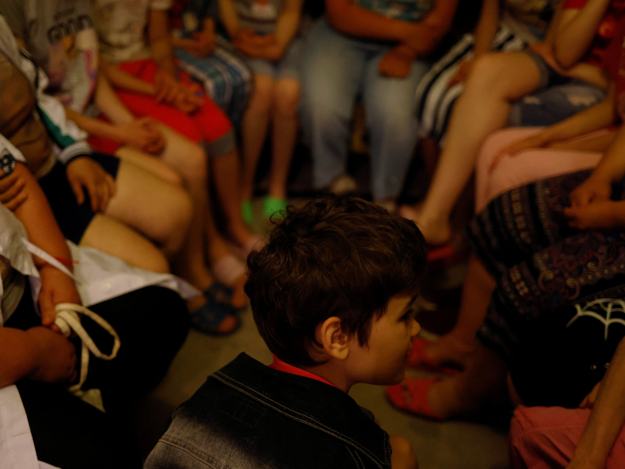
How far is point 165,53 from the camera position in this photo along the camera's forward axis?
1.55 meters

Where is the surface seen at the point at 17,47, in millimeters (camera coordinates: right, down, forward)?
(-622, -394, 1010)

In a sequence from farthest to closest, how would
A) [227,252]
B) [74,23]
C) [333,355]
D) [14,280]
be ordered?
[227,252], [74,23], [14,280], [333,355]

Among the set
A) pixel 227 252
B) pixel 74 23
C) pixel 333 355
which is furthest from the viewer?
pixel 227 252

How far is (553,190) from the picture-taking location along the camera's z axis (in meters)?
1.02

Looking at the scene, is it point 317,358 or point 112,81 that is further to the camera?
point 112,81

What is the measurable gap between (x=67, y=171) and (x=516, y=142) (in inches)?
43.2

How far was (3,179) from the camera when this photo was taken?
86 cm

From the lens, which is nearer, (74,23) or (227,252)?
(74,23)

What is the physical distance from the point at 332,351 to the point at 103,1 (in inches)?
50.4

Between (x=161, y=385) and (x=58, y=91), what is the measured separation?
2.67ft

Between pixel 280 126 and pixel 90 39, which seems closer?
pixel 90 39

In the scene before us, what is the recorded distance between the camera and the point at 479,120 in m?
1.36

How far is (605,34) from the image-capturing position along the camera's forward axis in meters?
1.26

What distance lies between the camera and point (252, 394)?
659mm

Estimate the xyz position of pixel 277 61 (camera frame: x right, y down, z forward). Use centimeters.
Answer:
(-13, -63, 175)

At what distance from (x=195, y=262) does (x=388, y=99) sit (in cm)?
83

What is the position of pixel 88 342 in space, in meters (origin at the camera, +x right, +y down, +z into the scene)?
(-0.38, 0.18, 0.81)

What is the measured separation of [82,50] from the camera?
4.24 feet

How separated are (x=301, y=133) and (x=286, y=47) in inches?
13.5

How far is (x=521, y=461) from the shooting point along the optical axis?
75cm

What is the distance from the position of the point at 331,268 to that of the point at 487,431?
728 mm

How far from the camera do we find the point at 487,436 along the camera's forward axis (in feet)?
3.63
